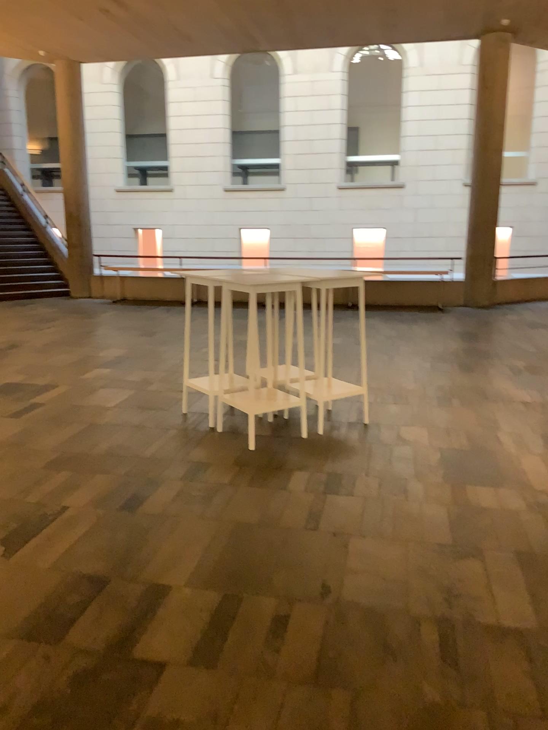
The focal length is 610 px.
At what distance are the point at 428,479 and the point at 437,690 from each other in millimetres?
1797

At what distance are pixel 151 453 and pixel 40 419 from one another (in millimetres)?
1228

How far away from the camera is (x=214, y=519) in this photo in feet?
10.6

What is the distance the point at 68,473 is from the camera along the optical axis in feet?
12.4

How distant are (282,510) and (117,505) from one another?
0.92 metres

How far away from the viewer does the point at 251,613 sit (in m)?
2.44

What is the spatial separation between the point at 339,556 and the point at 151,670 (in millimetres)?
1062

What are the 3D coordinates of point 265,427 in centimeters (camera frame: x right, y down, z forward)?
(-6, 55, 471)

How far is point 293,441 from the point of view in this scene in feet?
14.4

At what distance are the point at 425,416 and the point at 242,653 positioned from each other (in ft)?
9.99

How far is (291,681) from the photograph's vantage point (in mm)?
2082

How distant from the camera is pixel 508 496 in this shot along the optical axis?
11.6ft

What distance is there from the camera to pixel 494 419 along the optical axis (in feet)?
15.9

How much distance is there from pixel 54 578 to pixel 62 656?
20.9 inches

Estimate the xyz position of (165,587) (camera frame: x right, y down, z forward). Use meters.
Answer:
(-0.46, 0.99, 2.61)

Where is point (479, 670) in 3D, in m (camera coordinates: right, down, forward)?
(0.73, 1.11, 2.14)

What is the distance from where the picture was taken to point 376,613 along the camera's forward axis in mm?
2449

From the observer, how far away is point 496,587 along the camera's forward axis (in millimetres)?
2629
